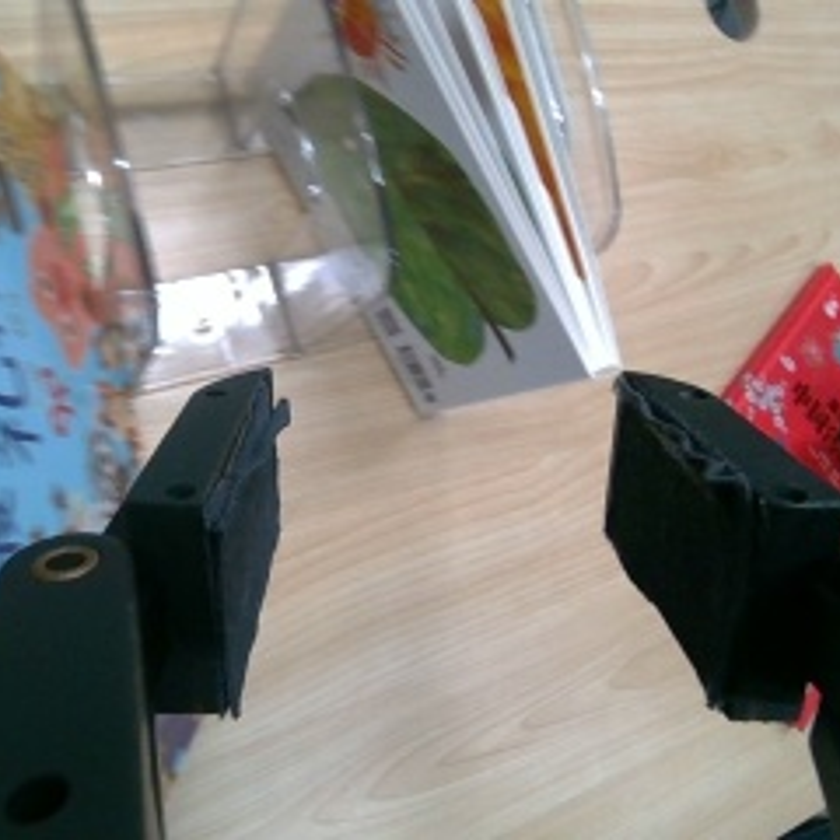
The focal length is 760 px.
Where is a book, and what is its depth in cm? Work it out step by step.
Pixel: (488, 309)
Edges: (345, 216), (573, 161)
Apparent size = sqrt((573 - 345)^2 + (216 - 161)^2) = 235 px
True size: about 8.4 cm
Distance from the camera = focal length * true size / apparent size = 760 * 8.4 / 235 = 27.2 cm
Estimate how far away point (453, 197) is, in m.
0.278
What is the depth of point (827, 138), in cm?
53.5
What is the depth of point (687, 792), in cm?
42.9
